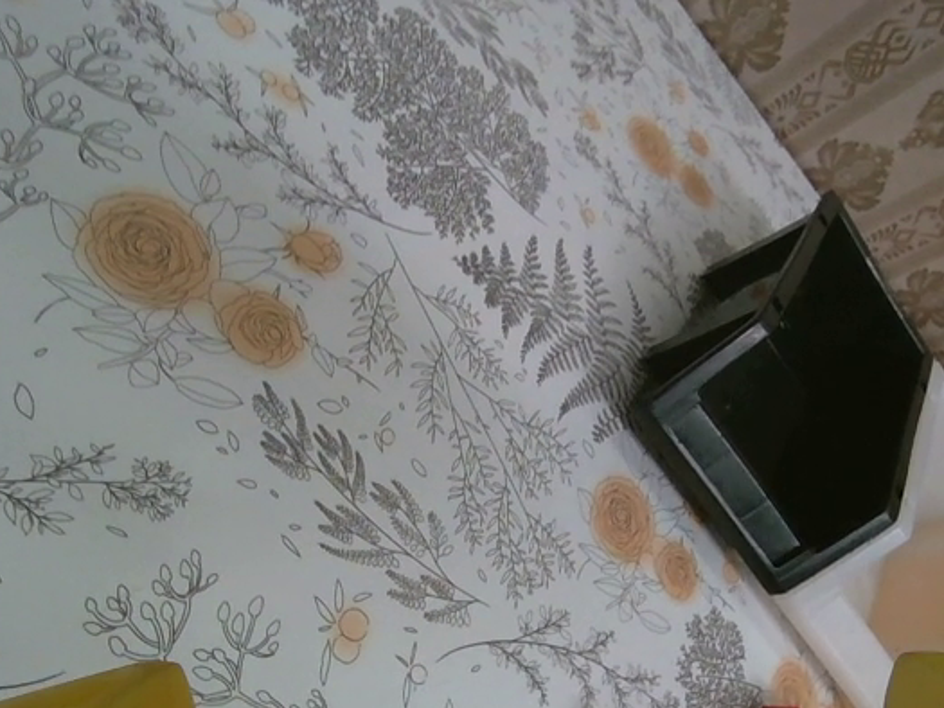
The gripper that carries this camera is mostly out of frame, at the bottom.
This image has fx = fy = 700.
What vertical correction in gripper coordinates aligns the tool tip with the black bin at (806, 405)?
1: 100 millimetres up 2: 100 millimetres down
2
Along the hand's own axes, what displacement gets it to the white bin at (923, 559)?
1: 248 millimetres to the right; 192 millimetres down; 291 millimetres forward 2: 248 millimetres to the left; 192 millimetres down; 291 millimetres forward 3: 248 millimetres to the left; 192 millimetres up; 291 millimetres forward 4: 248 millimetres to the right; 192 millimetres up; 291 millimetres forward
1
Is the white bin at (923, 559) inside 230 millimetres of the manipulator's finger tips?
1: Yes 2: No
2
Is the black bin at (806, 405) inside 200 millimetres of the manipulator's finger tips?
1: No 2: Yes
1
